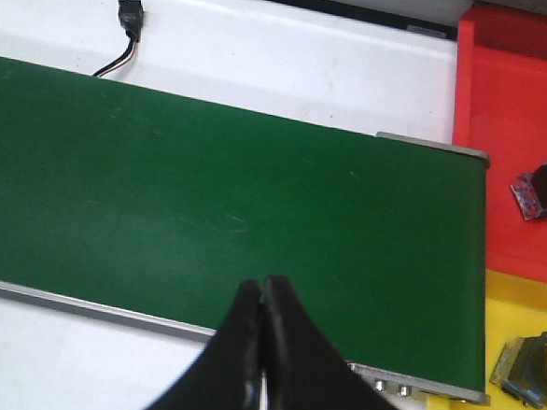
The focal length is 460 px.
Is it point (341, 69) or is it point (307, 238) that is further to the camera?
point (341, 69)

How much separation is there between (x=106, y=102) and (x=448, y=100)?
29.3 centimetres

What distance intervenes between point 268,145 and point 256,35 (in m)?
0.18

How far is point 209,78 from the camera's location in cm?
40.8

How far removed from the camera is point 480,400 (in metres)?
0.26

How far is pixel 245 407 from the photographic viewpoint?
6.4 cm

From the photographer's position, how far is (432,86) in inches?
16.66

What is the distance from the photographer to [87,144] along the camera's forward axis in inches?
11.67

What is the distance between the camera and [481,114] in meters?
0.41

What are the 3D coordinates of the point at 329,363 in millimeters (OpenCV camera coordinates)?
(9, 26, 77)

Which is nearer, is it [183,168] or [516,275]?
[183,168]

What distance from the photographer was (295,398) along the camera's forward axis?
0.219 feet

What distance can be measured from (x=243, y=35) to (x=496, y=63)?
9.43 inches

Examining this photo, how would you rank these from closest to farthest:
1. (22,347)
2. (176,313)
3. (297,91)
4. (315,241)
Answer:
1. (176,313)
2. (315,241)
3. (22,347)
4. (297,91)

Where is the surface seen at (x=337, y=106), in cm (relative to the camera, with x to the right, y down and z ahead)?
(5.7, -8.8, 40.7)

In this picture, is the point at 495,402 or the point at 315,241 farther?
the point at 495,402

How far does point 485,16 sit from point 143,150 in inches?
12.94

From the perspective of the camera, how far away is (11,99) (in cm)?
30.5

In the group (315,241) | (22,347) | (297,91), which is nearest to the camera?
(315,241)

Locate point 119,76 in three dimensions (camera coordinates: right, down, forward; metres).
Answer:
(-0.135, -0.114, 0.401)

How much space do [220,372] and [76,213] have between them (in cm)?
23.4

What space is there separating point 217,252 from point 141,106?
0.12m

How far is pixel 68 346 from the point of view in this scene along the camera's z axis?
1.028ft
